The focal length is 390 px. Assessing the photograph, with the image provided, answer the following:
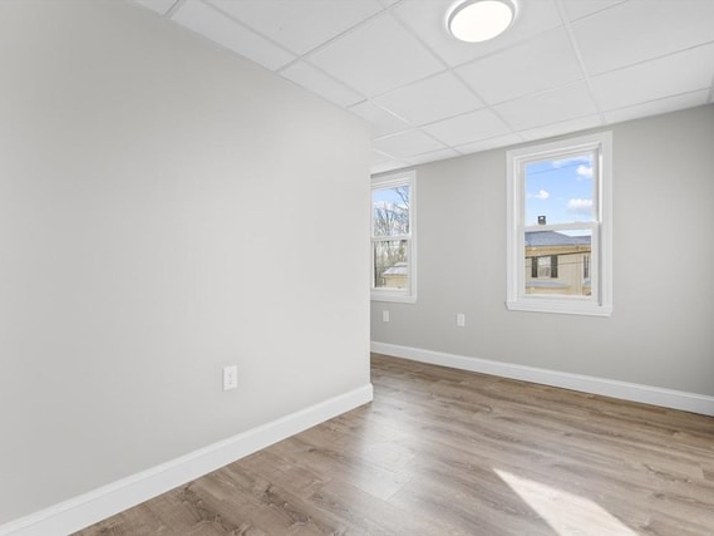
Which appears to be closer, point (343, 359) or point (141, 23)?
point (141, 23)

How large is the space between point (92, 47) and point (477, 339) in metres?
3.74

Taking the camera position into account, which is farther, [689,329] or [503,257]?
[503,257]

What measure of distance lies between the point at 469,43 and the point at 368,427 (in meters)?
2.44

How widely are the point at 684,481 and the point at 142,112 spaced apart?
325 cm

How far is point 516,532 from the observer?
1562 millimetres

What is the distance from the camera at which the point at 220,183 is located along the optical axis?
7.16ft

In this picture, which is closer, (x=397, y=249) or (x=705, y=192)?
(x=705, y=192)

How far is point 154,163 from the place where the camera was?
192cm

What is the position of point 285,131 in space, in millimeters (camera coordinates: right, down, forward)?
(-461, -887, 2533)

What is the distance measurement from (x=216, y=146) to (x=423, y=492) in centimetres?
209

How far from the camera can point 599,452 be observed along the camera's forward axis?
2.23m

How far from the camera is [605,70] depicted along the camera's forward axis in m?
2.32

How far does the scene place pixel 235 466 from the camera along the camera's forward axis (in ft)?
7.06

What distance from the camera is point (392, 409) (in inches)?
117

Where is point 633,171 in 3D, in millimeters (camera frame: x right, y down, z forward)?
(2265, -792, 3077)

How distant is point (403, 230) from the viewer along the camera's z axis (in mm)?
4768

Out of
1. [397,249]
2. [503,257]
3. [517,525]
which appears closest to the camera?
[517,525]

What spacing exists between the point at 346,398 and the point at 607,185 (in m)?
2.79

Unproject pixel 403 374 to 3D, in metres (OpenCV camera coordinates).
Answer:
(0.48, 1.08, 3.92)

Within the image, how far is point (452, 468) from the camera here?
2080 millimetres

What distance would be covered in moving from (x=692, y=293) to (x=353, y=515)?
2.94 metres

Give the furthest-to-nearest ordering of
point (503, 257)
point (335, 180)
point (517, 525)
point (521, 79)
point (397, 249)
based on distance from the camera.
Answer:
1. point (397, 249)
2. point (503, 257)
3. point (335, 180)
4. point (521, 79)
5. point (517, 525)
